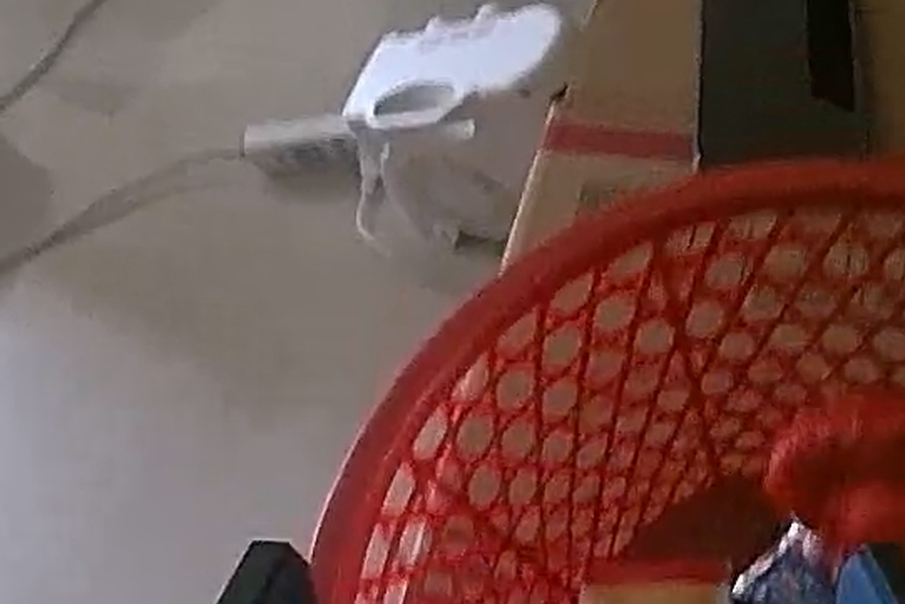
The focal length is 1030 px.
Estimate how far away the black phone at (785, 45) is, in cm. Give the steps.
Actual span ≈ 7.4 cm
Opposite edges: (698, 52), (864, 40)
Span in the image = √((864 − 698)² + (52 − 40)²) = 166 px
Distance = focal length × actual span ÷ span in the image = 1030 × 7.4 ÷ 166 = 45.9 cm
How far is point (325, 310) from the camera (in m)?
0.957
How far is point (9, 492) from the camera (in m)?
0.936
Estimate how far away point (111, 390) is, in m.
0.966
